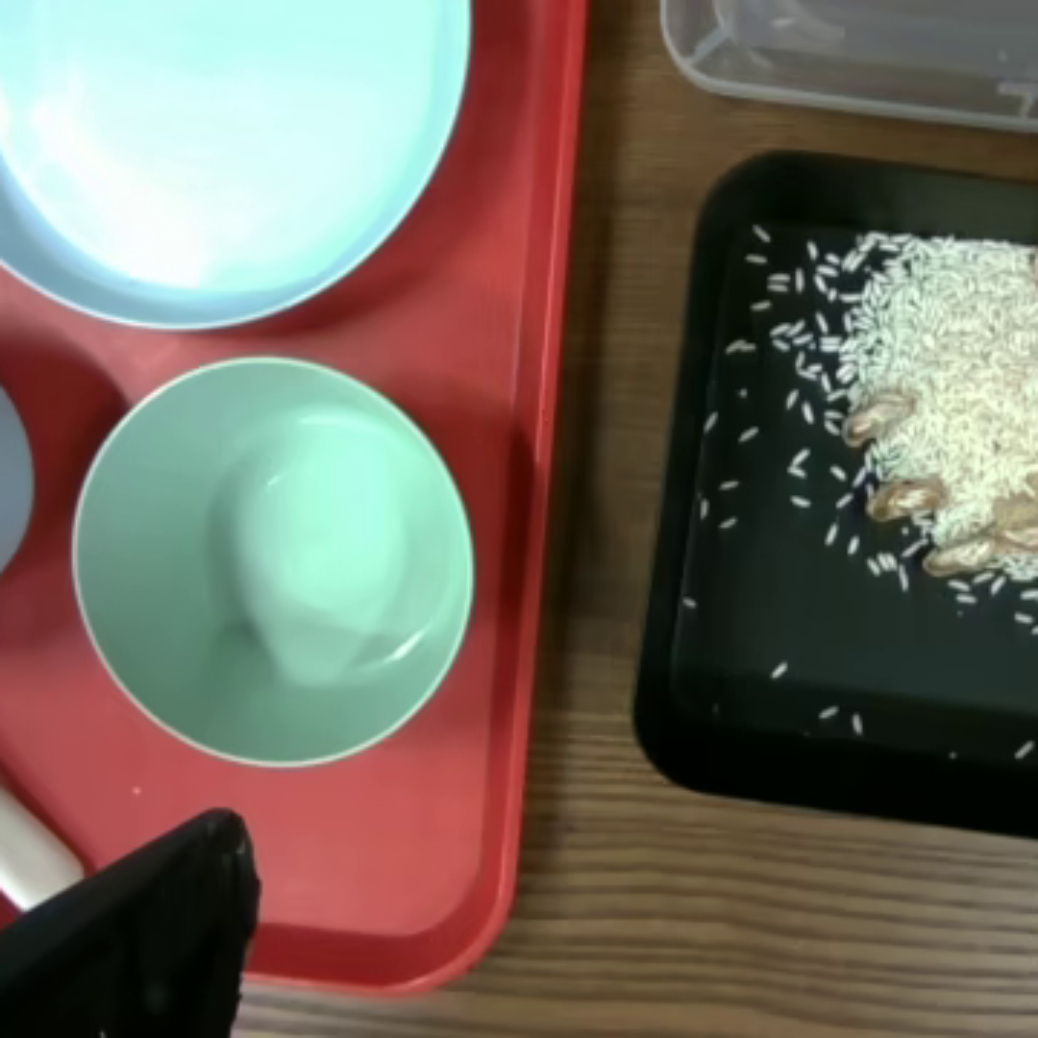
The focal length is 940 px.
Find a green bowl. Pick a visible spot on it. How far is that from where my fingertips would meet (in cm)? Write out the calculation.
Where the fingertips would meet: at (649, 860), depth ≈ 9.5 cm
Green bowl: at (272, 546), depth ≈ 31.4 cm
Ahead = object depth − fingertip depth = 31.4 − 9.5 = 21.9 cm
Right of the fingertips ≈ -12.7 cm
Down from the fingertips ≈ -2.5 cm
Total distance = √(ahead² + right² + down²) = √(21.9² + (-12.7)² + (-2.5)²) = 25.4 cm
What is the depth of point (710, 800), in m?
0.32
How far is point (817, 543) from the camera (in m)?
0.30
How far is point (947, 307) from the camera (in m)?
0.29
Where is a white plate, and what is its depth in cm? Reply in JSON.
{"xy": [177, 148], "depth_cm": 30.2}
